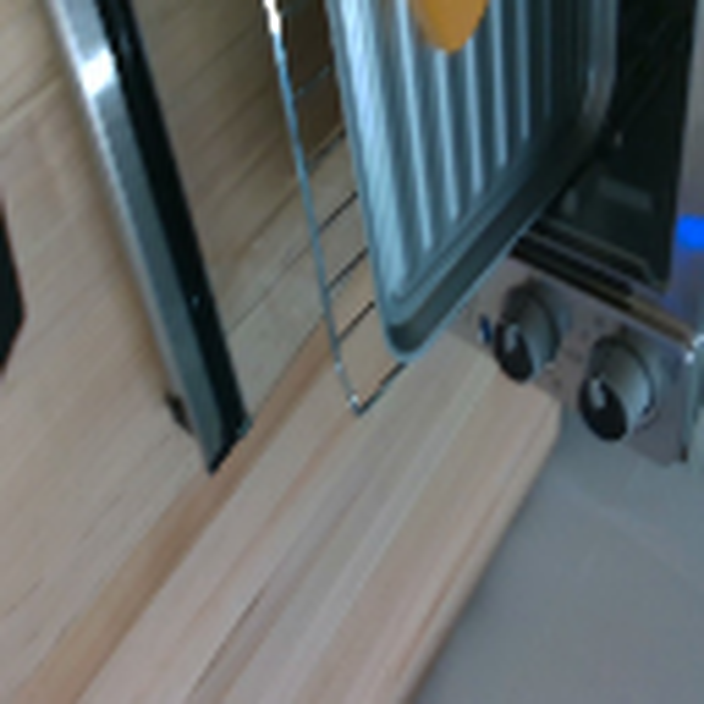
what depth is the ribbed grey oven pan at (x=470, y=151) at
Depth: 0.379 m.
